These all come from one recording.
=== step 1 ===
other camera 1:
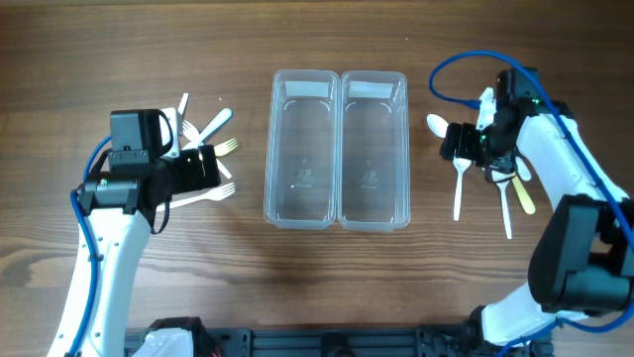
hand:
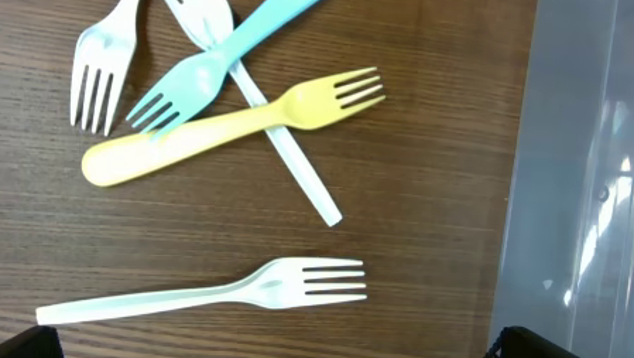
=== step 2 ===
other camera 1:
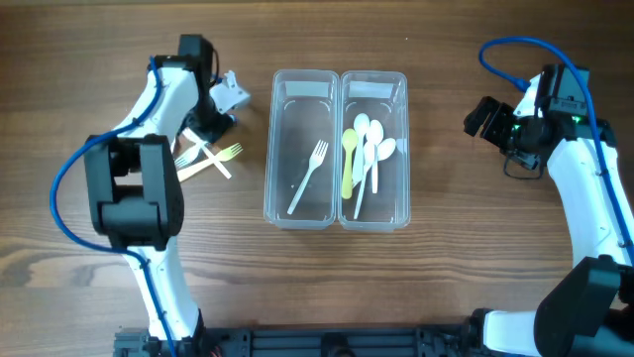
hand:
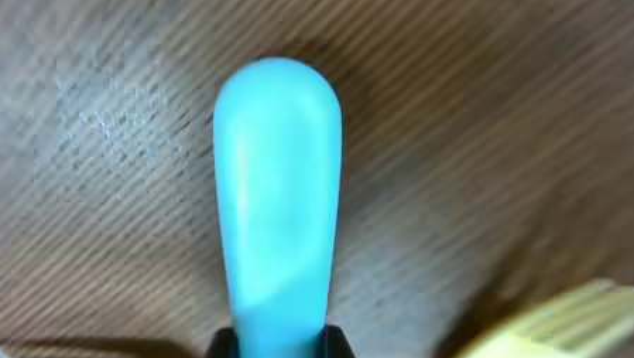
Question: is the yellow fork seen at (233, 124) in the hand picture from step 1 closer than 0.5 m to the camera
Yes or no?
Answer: yes

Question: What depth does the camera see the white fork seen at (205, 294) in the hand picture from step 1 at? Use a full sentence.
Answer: The white fork seen at (205, 294) in the hand picture from step 1 is at a depth of 0.23 m.

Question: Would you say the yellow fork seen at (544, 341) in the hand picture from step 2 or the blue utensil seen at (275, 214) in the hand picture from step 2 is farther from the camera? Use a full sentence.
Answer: Between the yellow fork seen at (544, 341) in the hand picture from step 2 and the blue utensil seen at (275, 214) in the hand picture from step 2, the more distant from the lens is the yellow fork.

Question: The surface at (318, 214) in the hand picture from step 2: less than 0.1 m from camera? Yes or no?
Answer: yes

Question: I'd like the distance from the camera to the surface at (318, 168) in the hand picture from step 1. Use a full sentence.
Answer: The surface at (318, 168) in the hand picture from step 1 appears at a camera distance of 0.25 m.

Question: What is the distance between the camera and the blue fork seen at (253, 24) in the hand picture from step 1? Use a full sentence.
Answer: Looking through the camera, the blue fork seen at (253, 24) in the hand picture from step 1 is about 0.23 m away.

